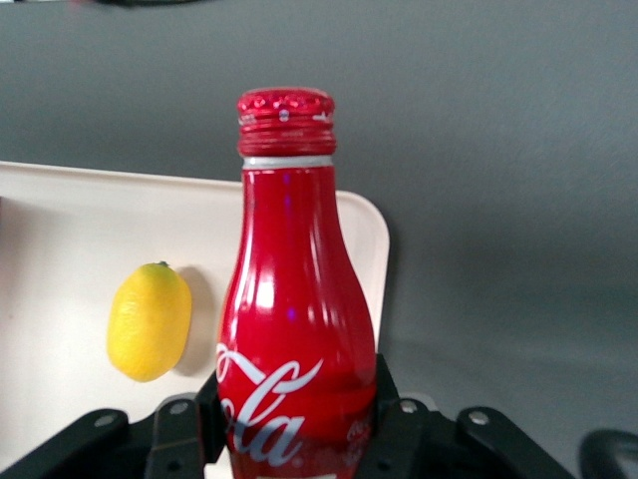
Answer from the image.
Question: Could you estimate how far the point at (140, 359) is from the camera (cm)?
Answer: 23.9 cm

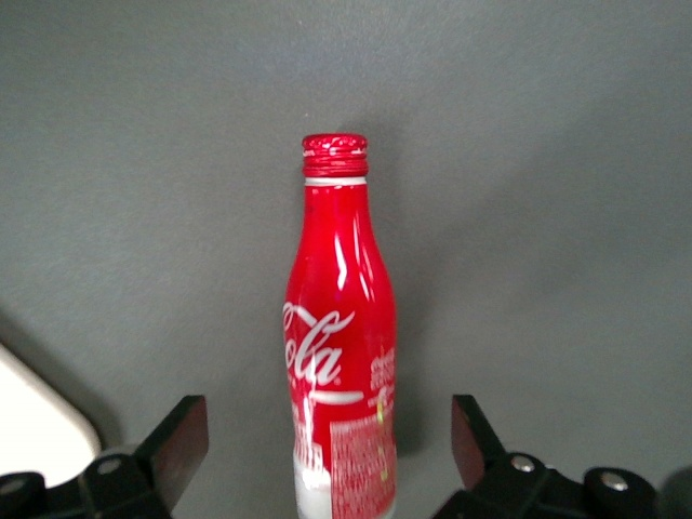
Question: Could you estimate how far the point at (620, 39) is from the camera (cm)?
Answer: 19.5 cm

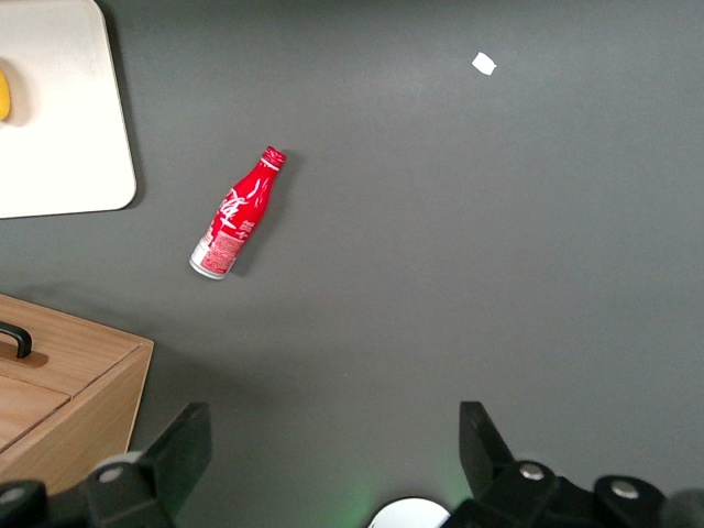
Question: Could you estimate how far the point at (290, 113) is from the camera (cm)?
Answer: 55.6 cm

